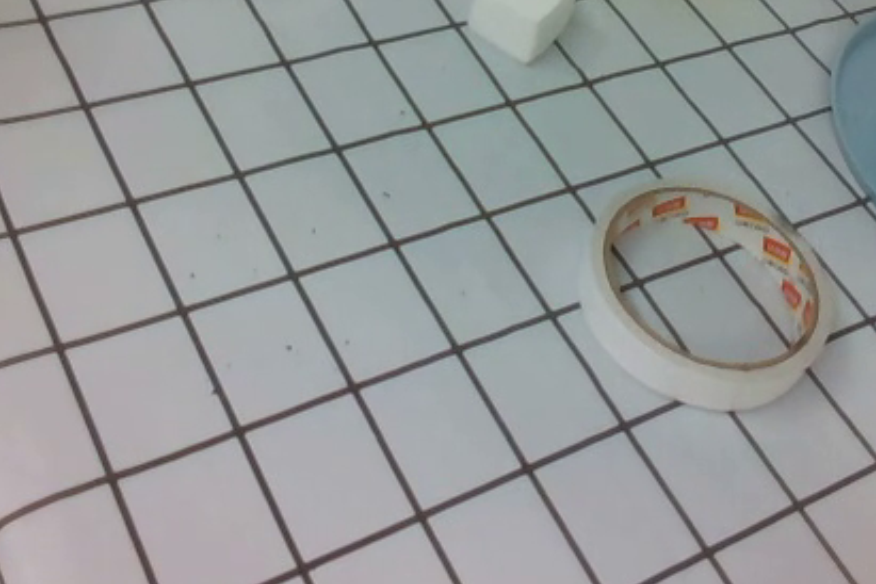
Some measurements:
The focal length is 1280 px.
* **the tape roll span across (cm):** 8.5
